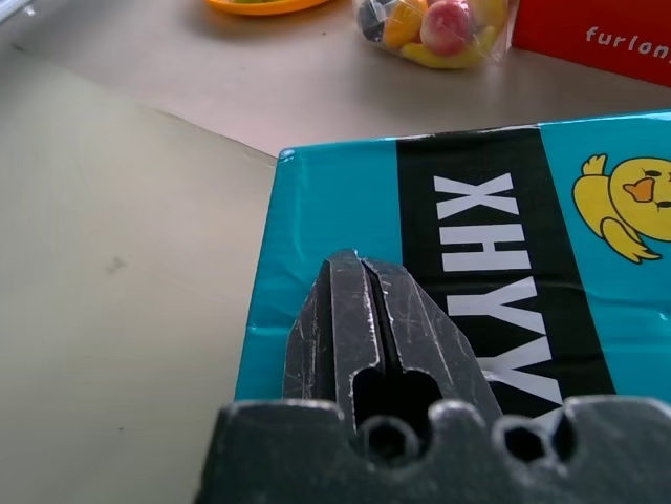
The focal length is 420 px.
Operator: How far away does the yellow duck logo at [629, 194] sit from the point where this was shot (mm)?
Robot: It's 113 mm away.
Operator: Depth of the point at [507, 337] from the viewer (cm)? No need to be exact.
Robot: I'd estimate 10 cm.
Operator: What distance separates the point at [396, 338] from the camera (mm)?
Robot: That's 67 mm.
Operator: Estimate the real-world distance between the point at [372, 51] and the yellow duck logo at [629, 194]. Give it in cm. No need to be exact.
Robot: I'd say 24 cm.
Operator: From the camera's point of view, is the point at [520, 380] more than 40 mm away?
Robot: yes
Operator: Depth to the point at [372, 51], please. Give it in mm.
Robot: Somewhere near 307 mm.
